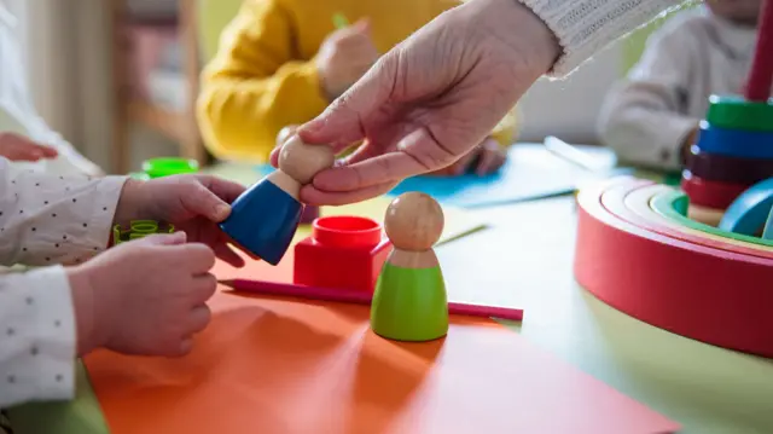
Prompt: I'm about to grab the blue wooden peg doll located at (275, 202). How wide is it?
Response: Approximately 3.4 cm

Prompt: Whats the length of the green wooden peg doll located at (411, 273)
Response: Approximately 8.1 cm

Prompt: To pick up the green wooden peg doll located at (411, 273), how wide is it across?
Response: Approximately 3.3 cm

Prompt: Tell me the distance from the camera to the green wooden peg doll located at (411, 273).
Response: Approximately 64.7 cm

